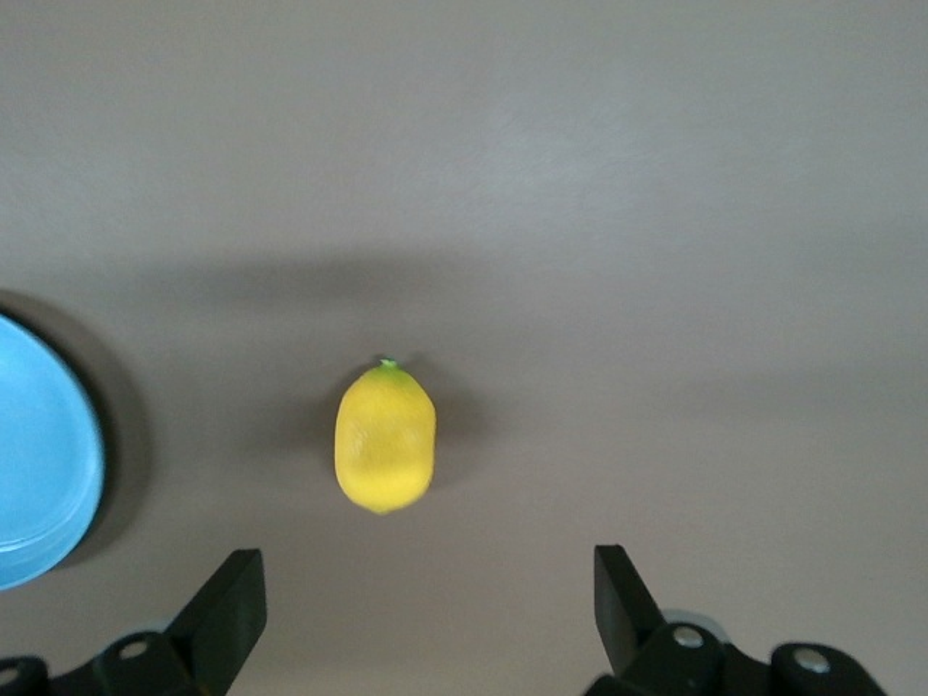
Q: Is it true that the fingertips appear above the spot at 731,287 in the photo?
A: no
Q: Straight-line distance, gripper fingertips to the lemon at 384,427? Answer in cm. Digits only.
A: 16.3
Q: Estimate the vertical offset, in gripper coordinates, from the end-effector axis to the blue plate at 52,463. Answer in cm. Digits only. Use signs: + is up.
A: -4.0
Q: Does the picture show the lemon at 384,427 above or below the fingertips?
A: above
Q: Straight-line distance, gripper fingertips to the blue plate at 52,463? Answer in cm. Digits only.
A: 33.7
